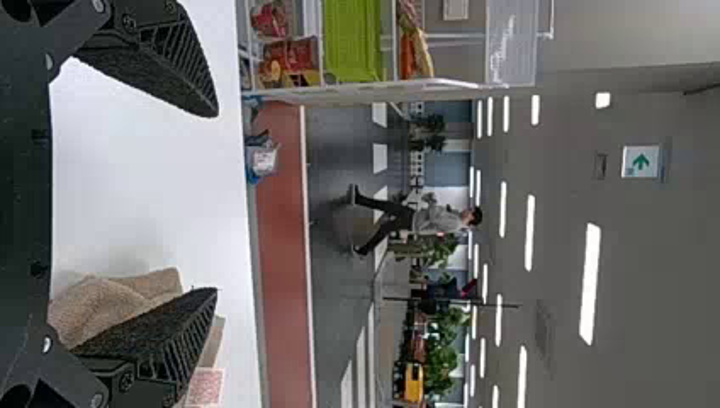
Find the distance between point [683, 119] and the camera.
It's 242 cm away.
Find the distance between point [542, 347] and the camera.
It's 540 cm away.
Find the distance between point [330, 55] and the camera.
It's 138 cm away.
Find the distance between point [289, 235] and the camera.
It's 281 cm away.
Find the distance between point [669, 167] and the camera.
It's 256 cm away.
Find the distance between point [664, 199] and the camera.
It's 262 cm away.
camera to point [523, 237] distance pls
Around 660 cm.
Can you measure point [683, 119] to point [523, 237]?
I get 441 cm.
